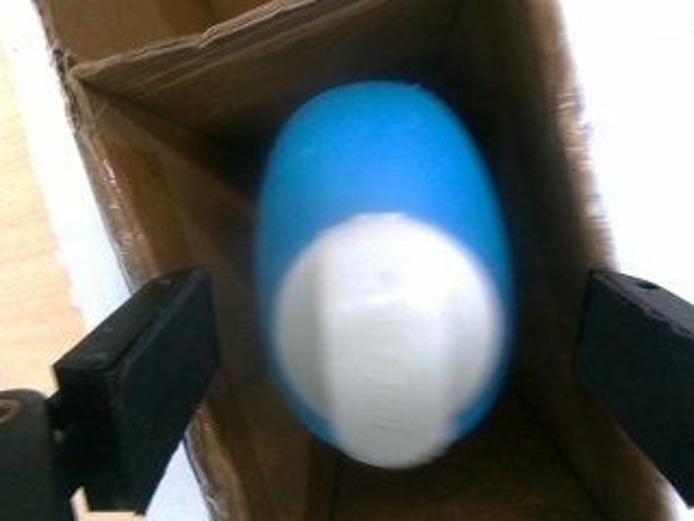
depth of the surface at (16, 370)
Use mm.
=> I'd estimate 296 millimeters.
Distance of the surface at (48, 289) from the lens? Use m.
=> Somewhere near 0.285 meters.
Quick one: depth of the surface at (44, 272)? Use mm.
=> Roughly 284 millimeters.
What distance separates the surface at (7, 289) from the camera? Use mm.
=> The depth is 289 millimeters.
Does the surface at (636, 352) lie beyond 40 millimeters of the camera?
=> yes
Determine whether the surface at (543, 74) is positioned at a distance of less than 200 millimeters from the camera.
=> yes
